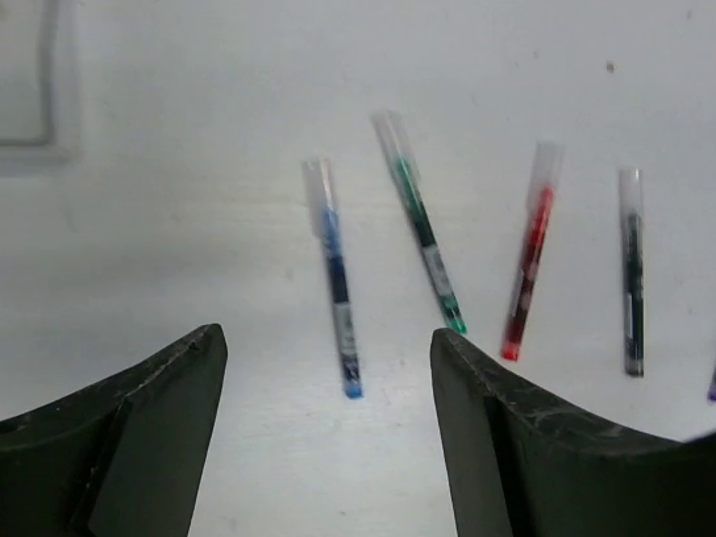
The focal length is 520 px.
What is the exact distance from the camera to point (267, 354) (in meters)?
0.30

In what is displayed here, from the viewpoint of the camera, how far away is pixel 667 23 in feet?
1.17

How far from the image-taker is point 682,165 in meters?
0.36

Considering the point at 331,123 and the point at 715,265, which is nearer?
the point at 331,123

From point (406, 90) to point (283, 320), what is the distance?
155mm

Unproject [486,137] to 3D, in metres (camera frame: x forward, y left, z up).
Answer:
(0.326, -0.080, 0.082)

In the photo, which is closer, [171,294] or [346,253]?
[171,294]

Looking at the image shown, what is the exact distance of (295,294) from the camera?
0.30 m

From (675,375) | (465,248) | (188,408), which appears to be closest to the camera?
(188,408)

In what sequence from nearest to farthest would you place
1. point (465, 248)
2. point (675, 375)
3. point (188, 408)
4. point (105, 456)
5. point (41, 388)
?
1. point (105, 456)
2. point (188, 408)
3. point (41, 388)
4. point (465, 248)
5. point (675, 375)

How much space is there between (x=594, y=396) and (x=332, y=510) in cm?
19.3

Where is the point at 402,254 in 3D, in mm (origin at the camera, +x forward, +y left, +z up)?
(316, -27, 8)

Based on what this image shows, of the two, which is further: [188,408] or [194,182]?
[194,182]

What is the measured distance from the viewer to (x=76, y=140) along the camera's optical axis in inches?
10.57

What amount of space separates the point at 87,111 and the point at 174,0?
0.08 m

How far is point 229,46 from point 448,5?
0.441 ft

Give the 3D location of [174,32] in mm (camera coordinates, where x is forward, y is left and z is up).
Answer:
(278, 100, 128)

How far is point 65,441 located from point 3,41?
27.6 cm

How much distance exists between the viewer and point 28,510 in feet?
0.19

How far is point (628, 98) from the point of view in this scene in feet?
1.15

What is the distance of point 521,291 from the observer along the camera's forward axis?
33.1 cm

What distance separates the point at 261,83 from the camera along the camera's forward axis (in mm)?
291

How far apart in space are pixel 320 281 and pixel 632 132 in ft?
0.77
